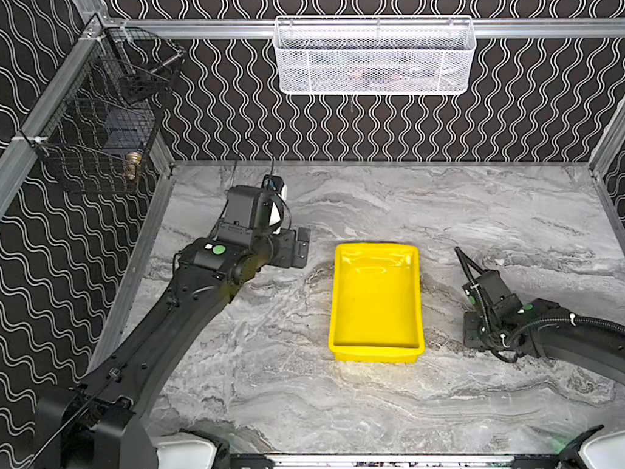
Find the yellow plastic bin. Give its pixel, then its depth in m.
(377, 315), 0.930 m
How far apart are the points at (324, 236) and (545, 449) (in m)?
0.62
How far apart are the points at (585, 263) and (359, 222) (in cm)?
53.1
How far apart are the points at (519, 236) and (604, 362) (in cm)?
57.0
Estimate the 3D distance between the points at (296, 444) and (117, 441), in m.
0.47
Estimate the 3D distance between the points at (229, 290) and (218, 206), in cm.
61.8
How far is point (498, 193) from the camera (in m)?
1.17
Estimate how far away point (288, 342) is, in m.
0.92
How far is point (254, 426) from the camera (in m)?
0.82
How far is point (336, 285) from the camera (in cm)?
92.2
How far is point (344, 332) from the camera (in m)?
0.93
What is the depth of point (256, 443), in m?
0.80
